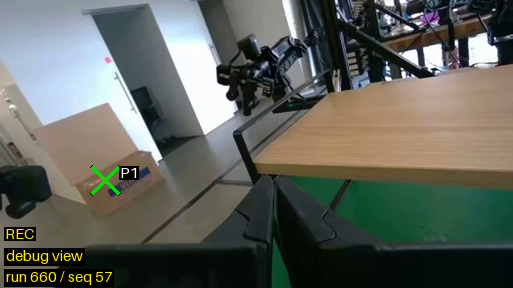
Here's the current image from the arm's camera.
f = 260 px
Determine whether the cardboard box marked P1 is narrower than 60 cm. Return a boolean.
False
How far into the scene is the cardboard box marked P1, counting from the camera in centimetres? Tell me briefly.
Approximately 279 cm.
